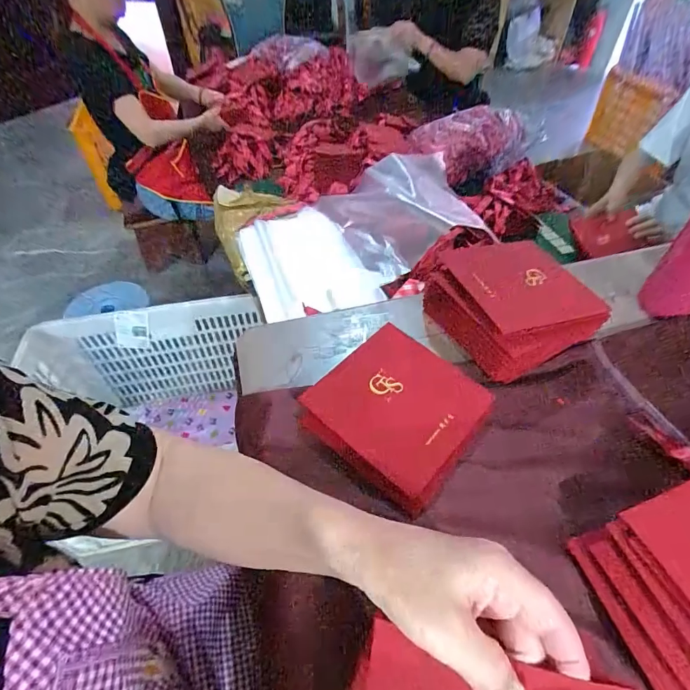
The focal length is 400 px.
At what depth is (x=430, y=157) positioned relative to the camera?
1054 millimetres

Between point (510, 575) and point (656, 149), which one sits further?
point (656, 149)

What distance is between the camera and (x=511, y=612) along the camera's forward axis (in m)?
0.208

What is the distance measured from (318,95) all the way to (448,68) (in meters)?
0.497

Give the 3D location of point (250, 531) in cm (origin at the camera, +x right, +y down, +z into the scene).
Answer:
(-6.6, 13.1, 27.9)

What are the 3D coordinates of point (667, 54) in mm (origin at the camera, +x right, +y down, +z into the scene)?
(1533, -1383, 1891)

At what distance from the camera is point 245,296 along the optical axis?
102.0 centimetres

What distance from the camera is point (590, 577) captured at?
0.982 feet

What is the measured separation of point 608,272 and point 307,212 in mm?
721

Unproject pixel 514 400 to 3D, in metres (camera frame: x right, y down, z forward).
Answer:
(0.171, 0.056, 0.402)

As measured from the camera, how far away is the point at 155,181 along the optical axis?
1.509 metres

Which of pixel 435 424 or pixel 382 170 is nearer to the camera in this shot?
pixel 435 424

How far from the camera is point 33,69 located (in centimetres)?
149.5

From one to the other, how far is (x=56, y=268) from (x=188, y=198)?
90.1 cm

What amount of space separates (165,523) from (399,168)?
93.9 centimetres

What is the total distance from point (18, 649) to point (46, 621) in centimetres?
1.6

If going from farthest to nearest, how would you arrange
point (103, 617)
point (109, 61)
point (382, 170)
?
point (109, 61) > point (382, 170) > point (103, 617)

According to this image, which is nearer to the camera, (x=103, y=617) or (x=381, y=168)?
(x=103, y=617)

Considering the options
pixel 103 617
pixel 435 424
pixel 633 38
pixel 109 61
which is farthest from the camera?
pixel 633 38

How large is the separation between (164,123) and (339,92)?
77.3 centimetres

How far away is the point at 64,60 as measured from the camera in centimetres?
136.9

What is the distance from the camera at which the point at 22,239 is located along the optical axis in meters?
1.883

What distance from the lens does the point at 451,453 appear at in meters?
0.360
